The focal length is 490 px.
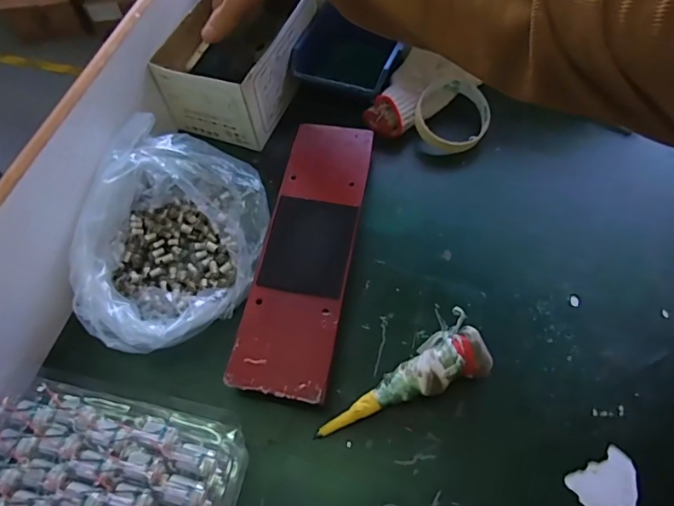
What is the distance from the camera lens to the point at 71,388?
38.3cm

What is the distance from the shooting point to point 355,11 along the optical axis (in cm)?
43.1

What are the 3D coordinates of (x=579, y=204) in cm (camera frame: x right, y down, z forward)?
(24.7, -5.0, 50.4)

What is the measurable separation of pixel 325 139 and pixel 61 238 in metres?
0.28

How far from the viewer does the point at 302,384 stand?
0.40m

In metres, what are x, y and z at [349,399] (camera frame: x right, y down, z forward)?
(0.010, 0.123, 0.417)

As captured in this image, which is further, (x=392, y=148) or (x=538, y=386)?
(x=392, y=148)

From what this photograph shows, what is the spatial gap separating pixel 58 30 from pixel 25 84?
26.7 centimetres

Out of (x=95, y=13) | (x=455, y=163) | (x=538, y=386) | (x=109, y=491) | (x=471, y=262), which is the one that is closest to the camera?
(x=109, y=491)

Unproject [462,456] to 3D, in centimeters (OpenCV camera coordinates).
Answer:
(9.9, 16.0, 39.0)

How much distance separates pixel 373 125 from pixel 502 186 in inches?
6.18

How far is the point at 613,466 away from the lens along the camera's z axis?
383mm

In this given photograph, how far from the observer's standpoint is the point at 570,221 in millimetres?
497

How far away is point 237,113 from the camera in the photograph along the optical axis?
1.694 feet

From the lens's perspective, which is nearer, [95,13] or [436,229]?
[436,229]

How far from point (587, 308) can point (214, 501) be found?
35.3 cm

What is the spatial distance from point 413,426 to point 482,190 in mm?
256

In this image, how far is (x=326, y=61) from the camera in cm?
64.0

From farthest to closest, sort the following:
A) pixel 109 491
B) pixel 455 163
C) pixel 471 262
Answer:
pixel 455 163
pixel 471 262
pixel 109 491

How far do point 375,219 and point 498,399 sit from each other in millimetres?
203

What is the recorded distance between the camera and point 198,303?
1.435 ft

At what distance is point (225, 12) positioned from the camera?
0.49 metres

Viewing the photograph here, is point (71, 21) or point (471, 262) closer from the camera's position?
point (471, 262)
